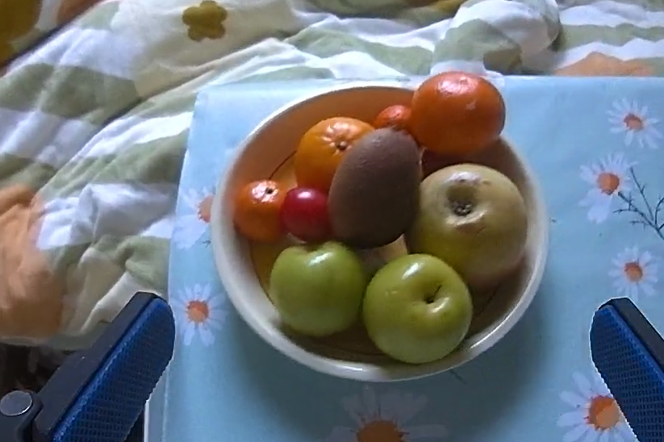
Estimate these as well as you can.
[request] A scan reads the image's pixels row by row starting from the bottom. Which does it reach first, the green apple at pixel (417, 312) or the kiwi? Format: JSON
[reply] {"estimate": "the green apple"}
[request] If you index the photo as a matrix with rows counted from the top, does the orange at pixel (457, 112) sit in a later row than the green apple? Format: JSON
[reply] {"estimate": "no"}
